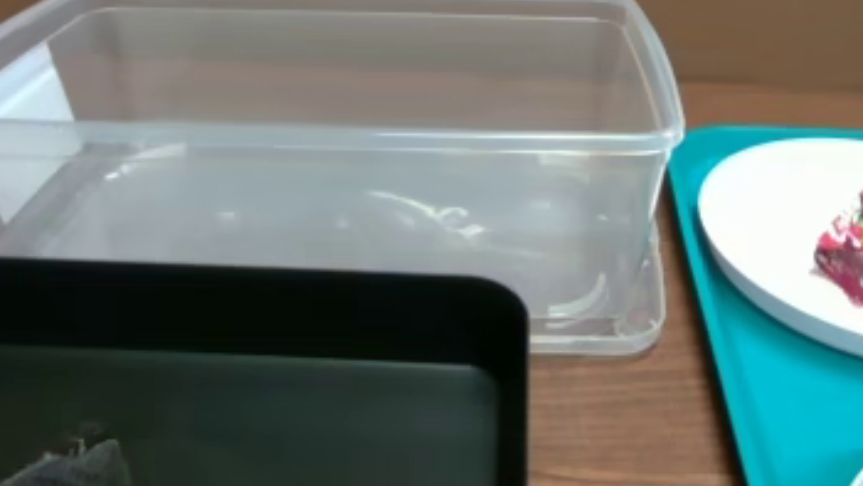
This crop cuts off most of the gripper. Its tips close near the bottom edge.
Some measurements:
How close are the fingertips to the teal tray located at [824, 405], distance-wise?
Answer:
0.27 m
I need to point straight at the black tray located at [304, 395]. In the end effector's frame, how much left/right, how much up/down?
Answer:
left by 0.08 m; down by 0.14 m
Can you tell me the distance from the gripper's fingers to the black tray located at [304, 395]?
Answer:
0.24 m
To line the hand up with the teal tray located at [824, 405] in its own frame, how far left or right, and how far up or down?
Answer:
right by 0.13 m; down by 0.15 m
